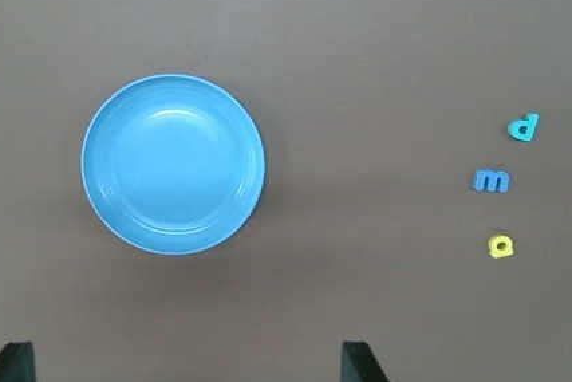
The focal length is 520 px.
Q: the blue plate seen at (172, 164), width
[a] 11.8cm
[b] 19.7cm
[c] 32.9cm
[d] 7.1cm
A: b
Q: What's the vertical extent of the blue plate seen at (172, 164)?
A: 2.0cm
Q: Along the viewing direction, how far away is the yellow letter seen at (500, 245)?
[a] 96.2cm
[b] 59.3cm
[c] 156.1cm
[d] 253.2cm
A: b
